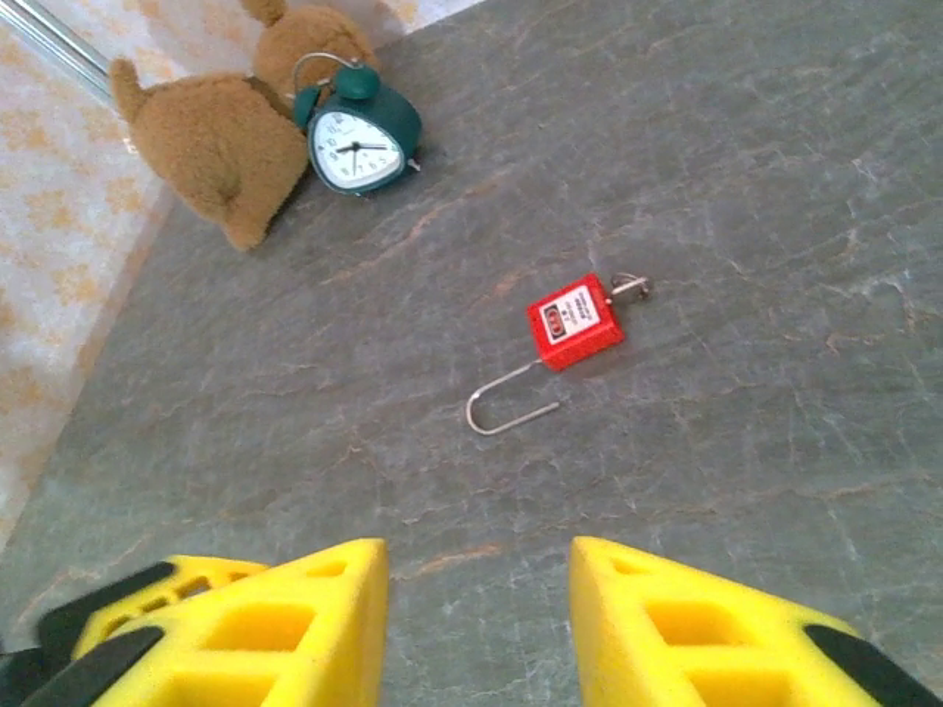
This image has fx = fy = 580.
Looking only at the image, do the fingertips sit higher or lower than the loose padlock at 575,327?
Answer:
lower
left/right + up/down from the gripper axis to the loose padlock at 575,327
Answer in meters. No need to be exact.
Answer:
right 0.05 m; down 0.06 m
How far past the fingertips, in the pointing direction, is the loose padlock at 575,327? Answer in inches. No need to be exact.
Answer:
9 in
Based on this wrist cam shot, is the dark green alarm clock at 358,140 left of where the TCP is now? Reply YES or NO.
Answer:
YES
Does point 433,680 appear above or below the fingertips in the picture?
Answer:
below
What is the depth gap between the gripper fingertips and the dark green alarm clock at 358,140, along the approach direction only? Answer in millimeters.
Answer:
427 mm
